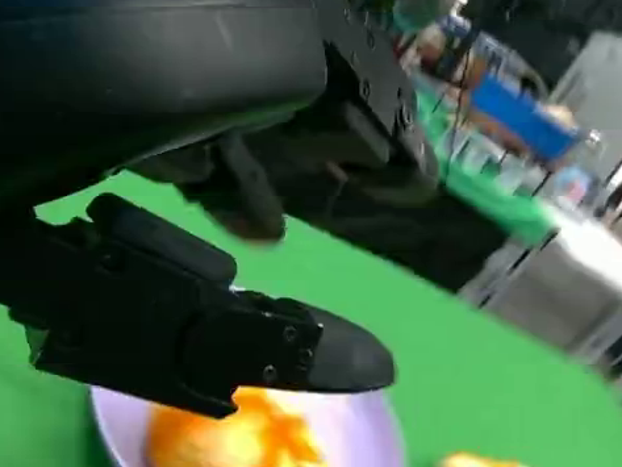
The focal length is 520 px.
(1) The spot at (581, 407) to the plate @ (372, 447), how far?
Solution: 36.3 cm.
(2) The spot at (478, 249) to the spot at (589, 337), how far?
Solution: 45.1 cm.
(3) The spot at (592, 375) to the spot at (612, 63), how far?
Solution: 103.0 cm.
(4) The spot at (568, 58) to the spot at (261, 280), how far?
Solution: 193.8 cm.
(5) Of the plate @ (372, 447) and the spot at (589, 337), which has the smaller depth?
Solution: The plate @ (372, 447).
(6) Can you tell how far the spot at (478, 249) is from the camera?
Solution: 103.4 cm.
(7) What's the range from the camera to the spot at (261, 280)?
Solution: 45.6 cm.
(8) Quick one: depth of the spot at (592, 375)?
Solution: 67.1 cm.
